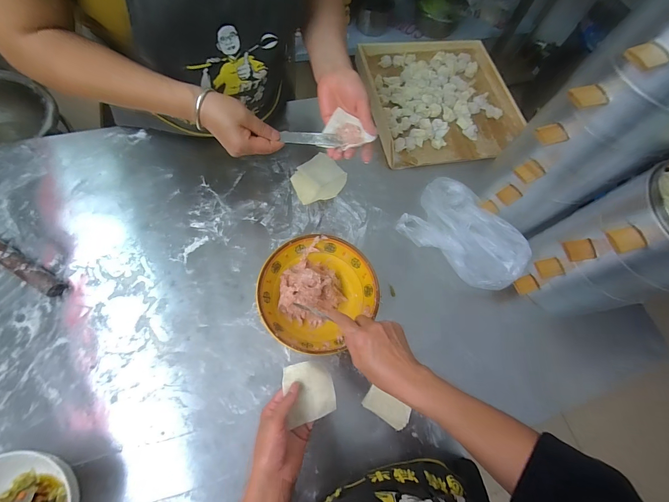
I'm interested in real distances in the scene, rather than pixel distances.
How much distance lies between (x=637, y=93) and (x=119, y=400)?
849mm

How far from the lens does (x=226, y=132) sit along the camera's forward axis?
43.4 cm

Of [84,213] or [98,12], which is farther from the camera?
[84,213]

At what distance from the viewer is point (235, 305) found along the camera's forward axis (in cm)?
55.7

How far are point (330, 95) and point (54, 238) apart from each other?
565 millimetres

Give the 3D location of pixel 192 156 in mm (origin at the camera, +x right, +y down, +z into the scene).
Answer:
(-325, -216, 706)

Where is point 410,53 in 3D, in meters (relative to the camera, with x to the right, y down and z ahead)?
(0.200, -0.524, 0.814)

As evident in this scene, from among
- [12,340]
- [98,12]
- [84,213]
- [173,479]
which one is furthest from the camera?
[84,213]

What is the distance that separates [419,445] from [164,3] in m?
0.730

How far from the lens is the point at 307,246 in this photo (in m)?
0.552

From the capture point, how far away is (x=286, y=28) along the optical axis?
50.4 centimetres

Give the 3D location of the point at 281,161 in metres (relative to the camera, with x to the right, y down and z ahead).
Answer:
(-0.117, -0.198, 0.680)

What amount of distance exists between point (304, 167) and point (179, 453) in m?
0.550

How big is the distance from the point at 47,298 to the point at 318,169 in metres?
0.543

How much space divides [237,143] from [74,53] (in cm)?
21.8

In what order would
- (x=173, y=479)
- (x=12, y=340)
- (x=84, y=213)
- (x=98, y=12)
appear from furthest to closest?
(x=84, y=213), (x=12, y=340), (x=173, y=479), (x=98, y=12)

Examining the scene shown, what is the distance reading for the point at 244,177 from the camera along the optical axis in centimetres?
65.5

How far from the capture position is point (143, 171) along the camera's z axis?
2.119 ft

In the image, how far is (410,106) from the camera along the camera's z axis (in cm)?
75.3

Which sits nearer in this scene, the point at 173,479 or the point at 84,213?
the point at 173,479

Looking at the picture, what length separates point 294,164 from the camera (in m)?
0.683

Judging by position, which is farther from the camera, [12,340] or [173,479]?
[12,340]

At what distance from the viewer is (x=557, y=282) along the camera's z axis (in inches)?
22.04
